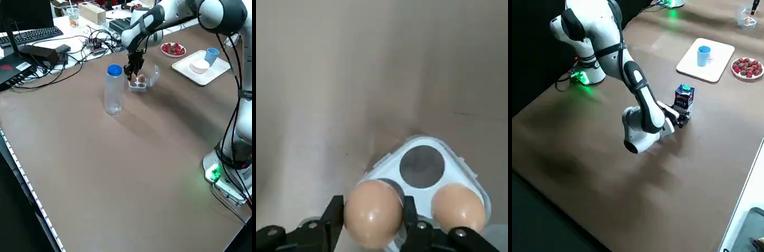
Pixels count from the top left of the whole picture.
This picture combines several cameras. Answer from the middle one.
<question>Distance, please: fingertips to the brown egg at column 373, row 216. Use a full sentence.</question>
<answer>The brown egg at column 373, row 216 is located 26 millimetres from the end effector's fingertips.</answer>
